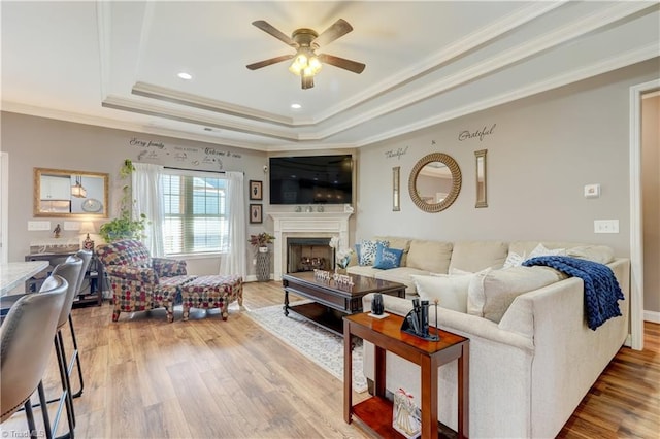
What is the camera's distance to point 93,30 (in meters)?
2.52

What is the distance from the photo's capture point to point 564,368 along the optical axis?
64.5 inches

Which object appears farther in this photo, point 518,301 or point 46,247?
point 46,247

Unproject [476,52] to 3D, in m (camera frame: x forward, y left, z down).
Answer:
(2.86, -1.34, -1.52)

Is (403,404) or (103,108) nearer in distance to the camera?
(403,404)

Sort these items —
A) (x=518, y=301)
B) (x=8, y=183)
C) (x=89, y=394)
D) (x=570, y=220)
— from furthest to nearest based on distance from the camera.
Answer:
(x=8, y=183)
(x=570, y=220)
(x=89, y=394)
(x=518, y=301)

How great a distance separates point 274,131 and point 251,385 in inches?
165

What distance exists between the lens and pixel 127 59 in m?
2.98

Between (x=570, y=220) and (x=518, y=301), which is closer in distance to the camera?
(x=518, y=301)

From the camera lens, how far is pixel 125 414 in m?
1.92

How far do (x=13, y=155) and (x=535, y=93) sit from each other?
6.40m

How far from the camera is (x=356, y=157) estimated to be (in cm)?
594

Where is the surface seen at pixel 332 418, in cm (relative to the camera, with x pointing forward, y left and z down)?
(188, -2, 119)

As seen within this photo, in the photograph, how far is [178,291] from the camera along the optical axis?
371 cm

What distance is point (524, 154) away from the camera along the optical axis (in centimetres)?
360

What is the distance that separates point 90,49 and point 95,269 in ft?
9.50

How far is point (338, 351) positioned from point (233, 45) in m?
2.98

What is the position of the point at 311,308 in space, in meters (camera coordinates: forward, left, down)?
(3.84, 0.22, 1.09)

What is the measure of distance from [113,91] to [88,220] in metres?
1.90

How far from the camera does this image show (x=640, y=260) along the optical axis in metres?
2.77

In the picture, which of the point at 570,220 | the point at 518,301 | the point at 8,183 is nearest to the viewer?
the point at 518,301

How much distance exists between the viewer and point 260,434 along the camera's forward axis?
5.74ft

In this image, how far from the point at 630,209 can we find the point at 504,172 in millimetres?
1220
